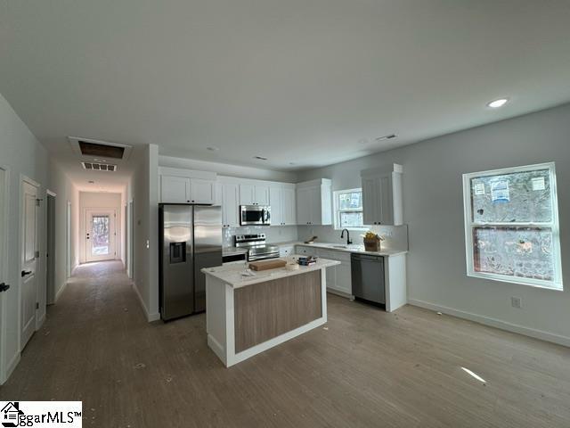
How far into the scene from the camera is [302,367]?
2545 millimetres

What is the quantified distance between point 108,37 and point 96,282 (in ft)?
22.0

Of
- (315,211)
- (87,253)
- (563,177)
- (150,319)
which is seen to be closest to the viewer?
(563,177)

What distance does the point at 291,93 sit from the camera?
94.9 inches

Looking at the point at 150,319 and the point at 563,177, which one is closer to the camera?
the point at 563,177

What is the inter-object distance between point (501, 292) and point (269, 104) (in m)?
3.92

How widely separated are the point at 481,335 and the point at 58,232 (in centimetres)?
771

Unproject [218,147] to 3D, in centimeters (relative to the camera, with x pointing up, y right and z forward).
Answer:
(112, -112, 411)

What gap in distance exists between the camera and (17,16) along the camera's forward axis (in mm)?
1428

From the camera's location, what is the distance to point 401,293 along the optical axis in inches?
166

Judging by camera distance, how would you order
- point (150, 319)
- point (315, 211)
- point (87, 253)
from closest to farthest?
point (150, 319)
point (315, 211)
point (87, 253)

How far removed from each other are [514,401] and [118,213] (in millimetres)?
11887

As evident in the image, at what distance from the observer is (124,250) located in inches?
332

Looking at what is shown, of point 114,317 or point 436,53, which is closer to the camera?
point 436,53

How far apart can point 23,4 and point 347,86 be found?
2272 mm

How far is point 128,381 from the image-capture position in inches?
93.7

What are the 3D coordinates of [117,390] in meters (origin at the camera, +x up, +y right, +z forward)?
(-1.63, -1.56, 2.25)

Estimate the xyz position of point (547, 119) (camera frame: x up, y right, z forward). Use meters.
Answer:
(1.14, 3.18, 2.94)

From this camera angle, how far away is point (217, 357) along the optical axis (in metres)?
2.76

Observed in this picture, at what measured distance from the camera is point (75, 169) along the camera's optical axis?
550cm

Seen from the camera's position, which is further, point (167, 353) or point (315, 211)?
point (315, 211)

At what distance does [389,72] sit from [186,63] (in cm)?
169

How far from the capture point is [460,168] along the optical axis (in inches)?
144
